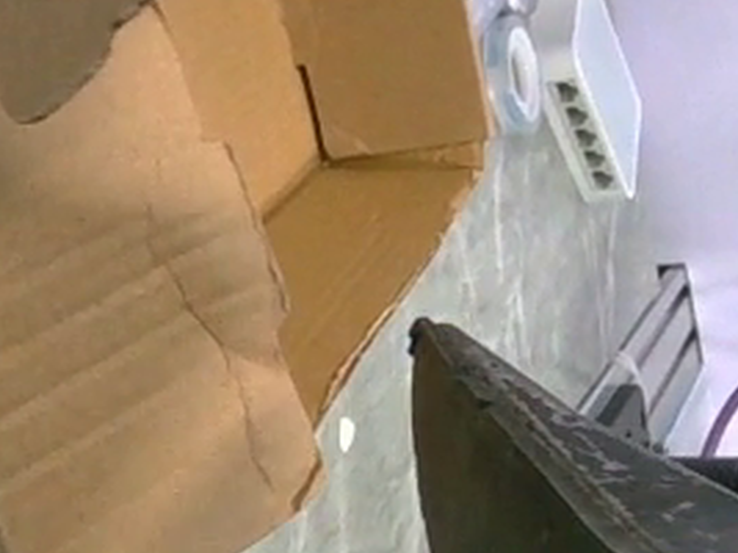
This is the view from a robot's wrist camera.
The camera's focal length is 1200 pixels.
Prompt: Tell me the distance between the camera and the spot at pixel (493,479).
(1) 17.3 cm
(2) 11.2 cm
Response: 2

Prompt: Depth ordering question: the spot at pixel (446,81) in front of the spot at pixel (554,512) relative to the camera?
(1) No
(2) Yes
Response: 1

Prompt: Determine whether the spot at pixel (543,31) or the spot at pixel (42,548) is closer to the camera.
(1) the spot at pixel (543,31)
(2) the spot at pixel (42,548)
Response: 2

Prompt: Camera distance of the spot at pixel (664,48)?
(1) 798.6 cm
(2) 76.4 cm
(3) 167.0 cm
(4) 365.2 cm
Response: 2

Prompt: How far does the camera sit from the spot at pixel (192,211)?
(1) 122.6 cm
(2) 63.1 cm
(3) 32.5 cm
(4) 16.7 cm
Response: 4

